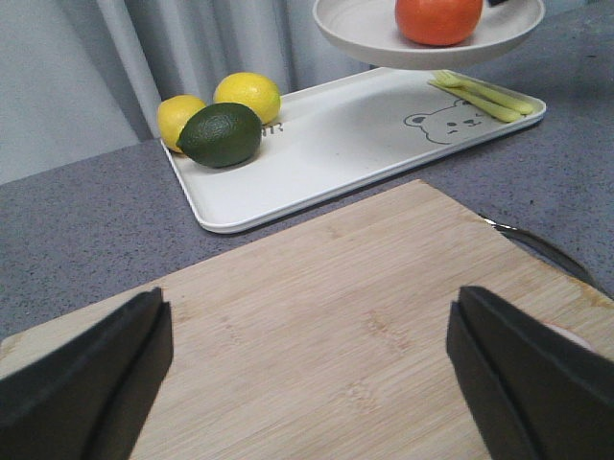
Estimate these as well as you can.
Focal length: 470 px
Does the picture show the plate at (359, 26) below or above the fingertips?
above
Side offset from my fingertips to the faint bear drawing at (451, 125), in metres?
right: 0.158
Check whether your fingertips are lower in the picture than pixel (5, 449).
no
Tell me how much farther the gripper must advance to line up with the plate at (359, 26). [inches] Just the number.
15.5
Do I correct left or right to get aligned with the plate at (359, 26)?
right
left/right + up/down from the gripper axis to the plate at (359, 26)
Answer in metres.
right: 0.056, then up: 0.078
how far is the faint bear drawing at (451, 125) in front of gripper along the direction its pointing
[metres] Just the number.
0.403
